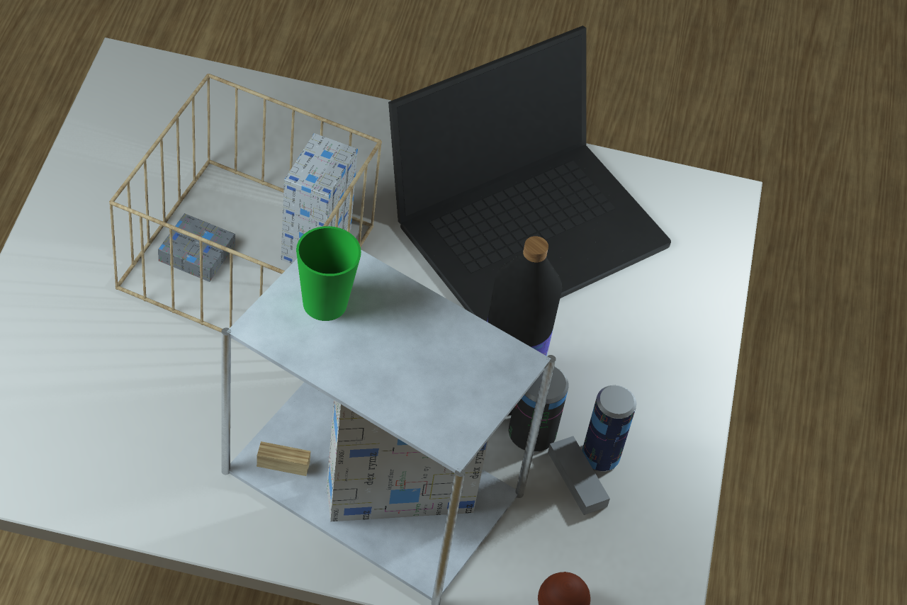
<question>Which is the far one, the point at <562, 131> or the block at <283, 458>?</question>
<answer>The point at <562, 131>.</answer>
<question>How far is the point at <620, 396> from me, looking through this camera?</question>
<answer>2.40 metres.</answer>
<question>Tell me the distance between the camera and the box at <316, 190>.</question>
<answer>2.51 metres.</answer>
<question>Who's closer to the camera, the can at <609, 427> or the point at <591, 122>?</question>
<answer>The can at <609, 427>.</answer>
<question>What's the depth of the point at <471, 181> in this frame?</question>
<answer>2.74 metres.</answer>
